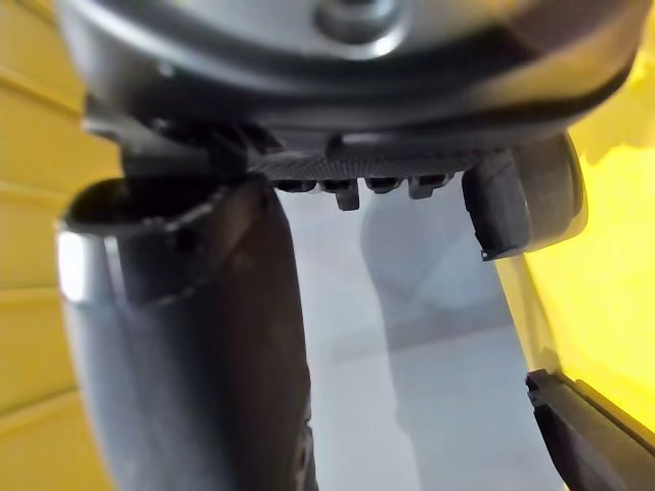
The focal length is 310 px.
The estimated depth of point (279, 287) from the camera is 64 mm.
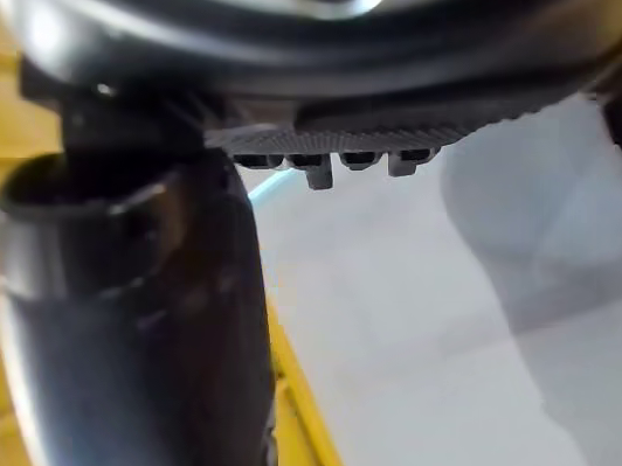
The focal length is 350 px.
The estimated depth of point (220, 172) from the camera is 65 mm.
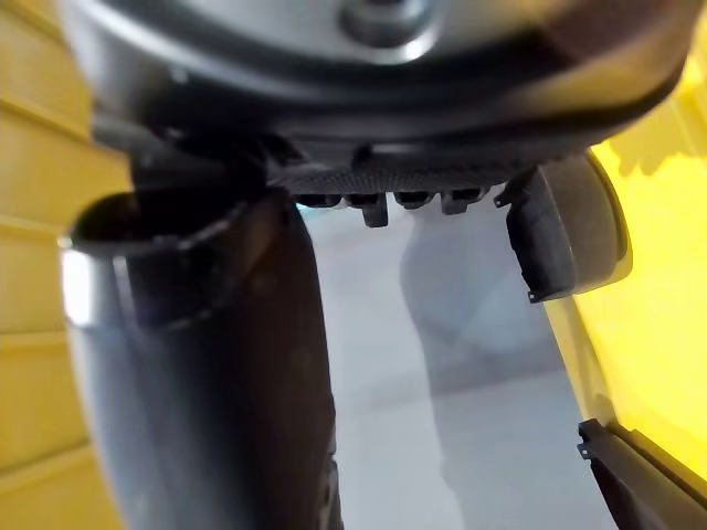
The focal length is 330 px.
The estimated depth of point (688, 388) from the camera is 231 mm.
